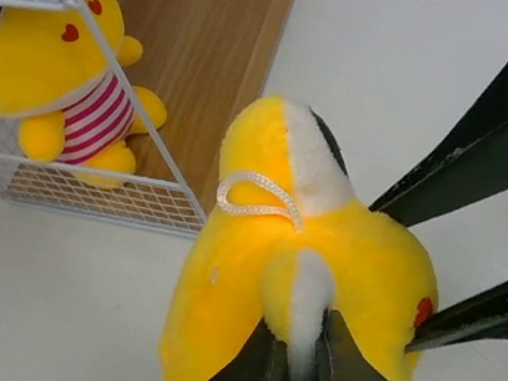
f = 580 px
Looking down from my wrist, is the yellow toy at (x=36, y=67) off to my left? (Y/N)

Y

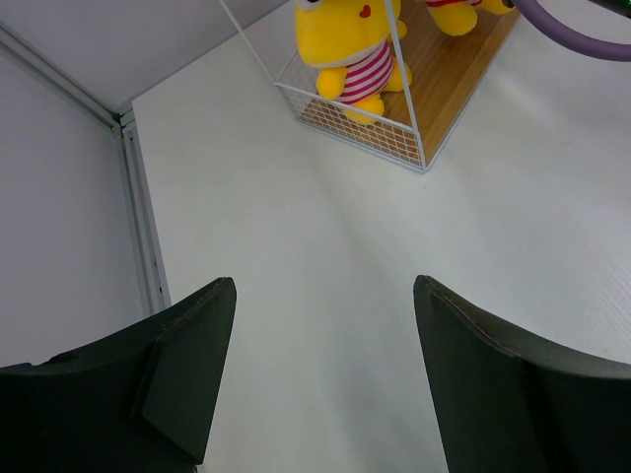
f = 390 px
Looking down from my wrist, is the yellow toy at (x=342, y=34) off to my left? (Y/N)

N

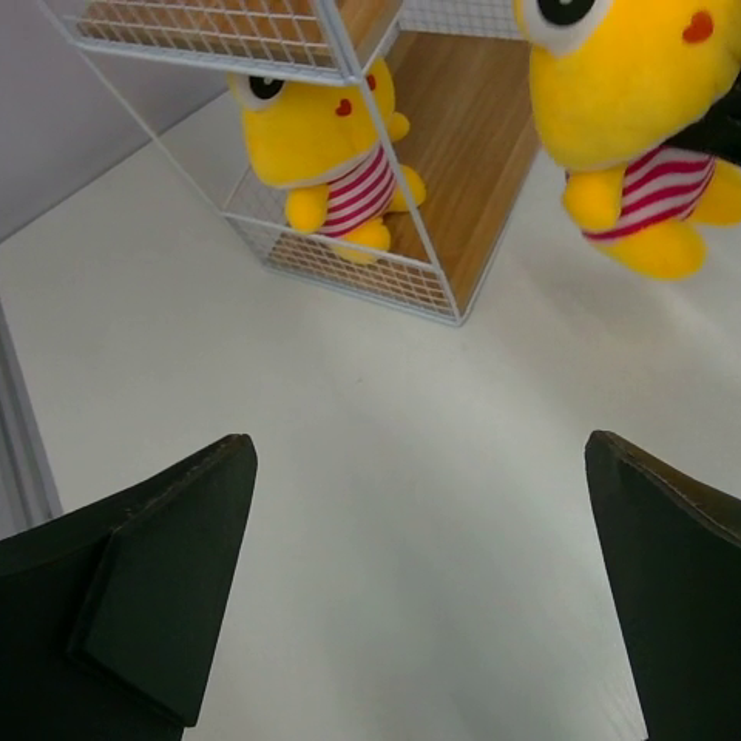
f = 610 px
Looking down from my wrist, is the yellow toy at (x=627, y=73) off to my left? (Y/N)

N

